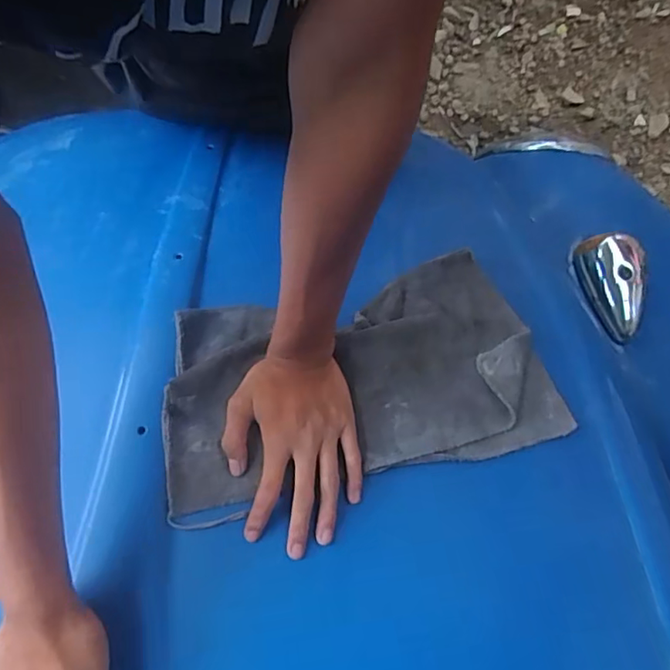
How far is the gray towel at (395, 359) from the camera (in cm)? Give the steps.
Edges: (161, 428), (530, 337)
Actual size ≈ 34.9 cm
Size in pixels = sqrt((530 - 161)^2 + (428 - 337)^2) = 380 px
Focal length ≈ 560 px
Distance from the camera = focal length * actual size / size in pixels = 560 * 34.9 / 380 = 51.4 cm
